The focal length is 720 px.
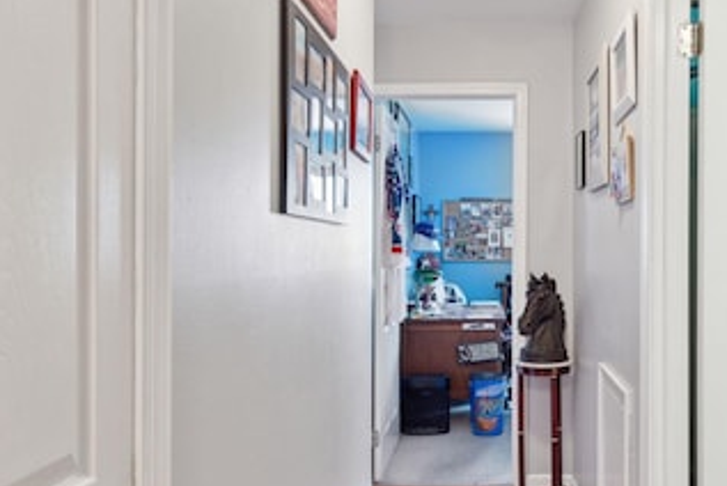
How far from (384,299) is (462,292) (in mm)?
2463

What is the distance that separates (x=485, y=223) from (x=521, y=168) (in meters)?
3.04

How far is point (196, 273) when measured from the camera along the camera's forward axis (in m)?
1.13

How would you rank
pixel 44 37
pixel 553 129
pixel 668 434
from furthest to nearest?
pixel 553 129 → pixel 668 434 → pixel 44 37

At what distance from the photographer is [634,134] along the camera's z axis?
2021 mm

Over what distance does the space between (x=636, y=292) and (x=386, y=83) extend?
210 cm

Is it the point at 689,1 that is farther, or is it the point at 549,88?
the point at 549,88

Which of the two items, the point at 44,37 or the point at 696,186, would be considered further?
the point at 696,186

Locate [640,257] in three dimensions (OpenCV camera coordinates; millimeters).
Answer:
(785, 42, 1934)

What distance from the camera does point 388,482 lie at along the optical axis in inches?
153

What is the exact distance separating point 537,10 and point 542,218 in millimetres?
1037

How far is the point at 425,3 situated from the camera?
3.49 meters

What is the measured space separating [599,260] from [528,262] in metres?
0.89

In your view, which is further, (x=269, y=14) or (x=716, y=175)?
(x=716, y=175)

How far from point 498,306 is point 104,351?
5.45 metres

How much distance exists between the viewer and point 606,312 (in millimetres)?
2598

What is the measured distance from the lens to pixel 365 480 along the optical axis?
8.74 ft

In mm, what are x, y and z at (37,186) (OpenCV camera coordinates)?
(-313, -54, 782)

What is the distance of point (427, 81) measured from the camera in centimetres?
376

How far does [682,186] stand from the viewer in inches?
71.4

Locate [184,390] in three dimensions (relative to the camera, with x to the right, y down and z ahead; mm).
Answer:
(-247, 213, 1087)

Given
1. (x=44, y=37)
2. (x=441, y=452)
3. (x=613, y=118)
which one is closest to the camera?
(x=44, y=37)

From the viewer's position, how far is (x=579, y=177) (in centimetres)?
332
